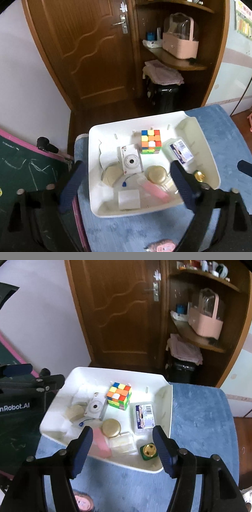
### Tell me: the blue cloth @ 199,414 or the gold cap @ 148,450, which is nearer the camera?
The gold cap

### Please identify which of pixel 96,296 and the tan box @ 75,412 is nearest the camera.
The tan box @ 75,412

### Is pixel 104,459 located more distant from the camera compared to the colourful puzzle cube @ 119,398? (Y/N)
N

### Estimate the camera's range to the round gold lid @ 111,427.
30.7 cm

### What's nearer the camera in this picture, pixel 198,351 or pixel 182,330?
Pixel 182,330

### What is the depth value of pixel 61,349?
91.8 cm

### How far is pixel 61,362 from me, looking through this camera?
94.8 cm

